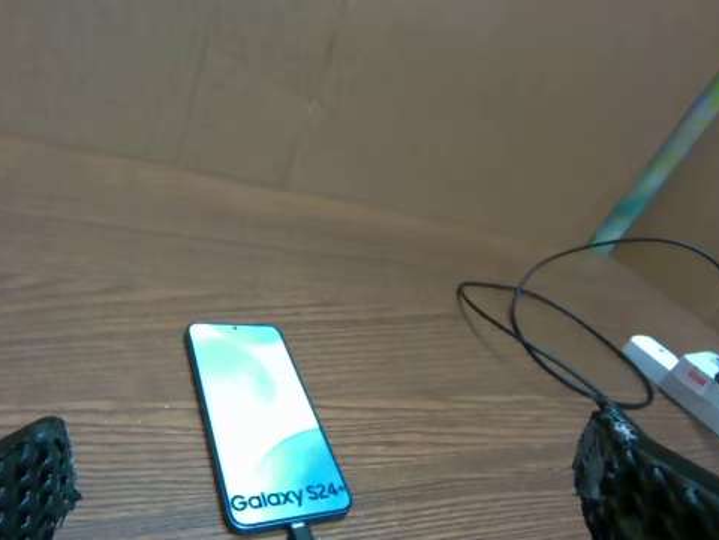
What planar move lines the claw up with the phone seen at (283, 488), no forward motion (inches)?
left 0.5in, then down 6.2in
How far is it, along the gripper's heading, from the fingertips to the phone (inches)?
4.7in
